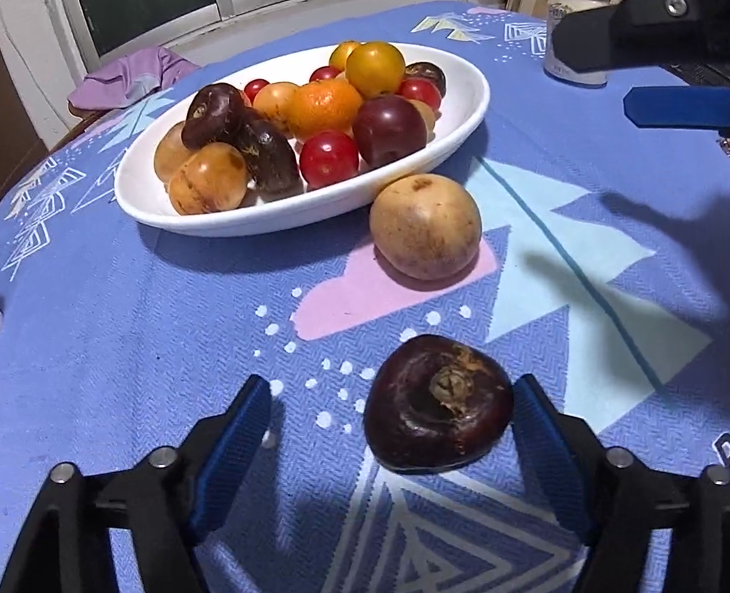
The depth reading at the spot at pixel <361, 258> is 173 mm.
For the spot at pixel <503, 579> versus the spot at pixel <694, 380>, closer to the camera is the spot at pixel <503, 579>.
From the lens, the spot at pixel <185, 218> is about 152 mm away.
